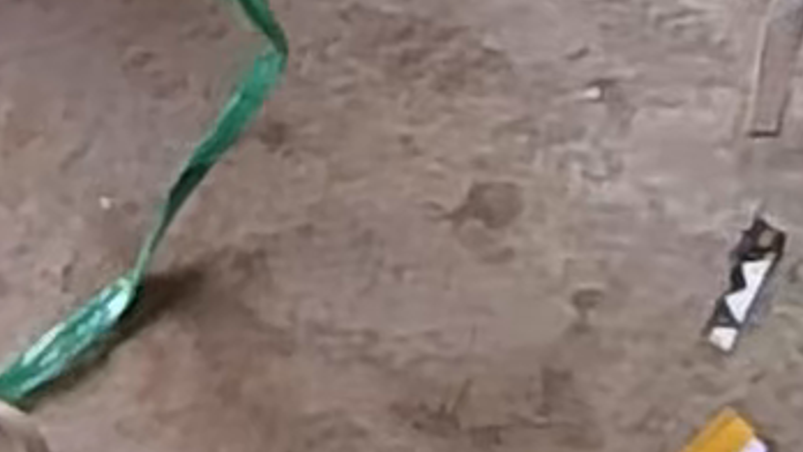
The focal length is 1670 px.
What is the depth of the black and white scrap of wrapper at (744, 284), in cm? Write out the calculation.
Edge pixels: (773, 222), (715, 349)
True size ≈ 6.7 cm
Size in the image = sqrt((773 - 715)^2 + (349 - 222)^2) = 140 px
Distance from the camera = focal length * true size / size in the image = 1670 * 6.7 / 140 = 79.9 cm
